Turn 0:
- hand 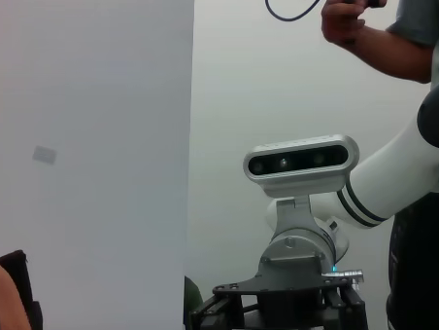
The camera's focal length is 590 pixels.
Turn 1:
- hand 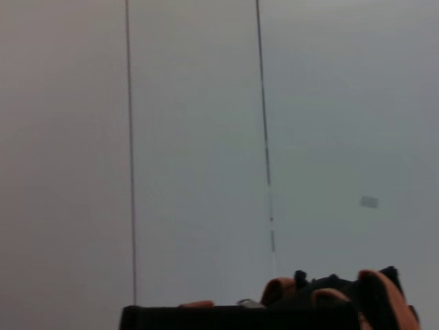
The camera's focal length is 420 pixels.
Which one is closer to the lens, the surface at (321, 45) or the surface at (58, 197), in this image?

the surface at (58, 197)

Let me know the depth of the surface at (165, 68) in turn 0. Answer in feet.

2.8 feet

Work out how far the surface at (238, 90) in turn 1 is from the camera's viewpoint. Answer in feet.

2.7 feet

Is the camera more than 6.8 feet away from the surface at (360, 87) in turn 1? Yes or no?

no

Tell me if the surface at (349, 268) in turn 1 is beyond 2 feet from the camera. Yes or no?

yes

